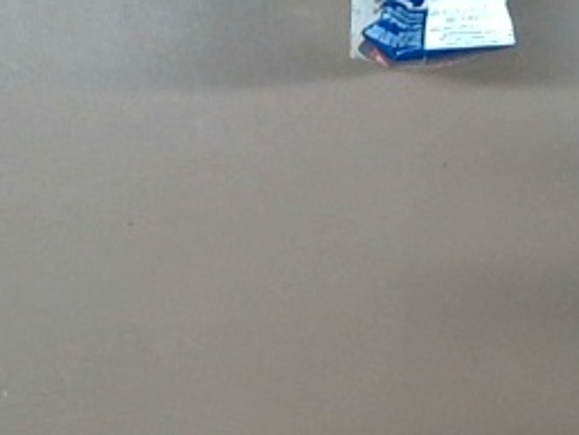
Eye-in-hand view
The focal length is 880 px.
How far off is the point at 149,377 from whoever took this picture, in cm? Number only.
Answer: 61.9
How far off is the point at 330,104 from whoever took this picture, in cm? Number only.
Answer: 57.8
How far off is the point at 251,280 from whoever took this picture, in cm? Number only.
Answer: 60.3
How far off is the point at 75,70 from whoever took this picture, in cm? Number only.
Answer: 58.5
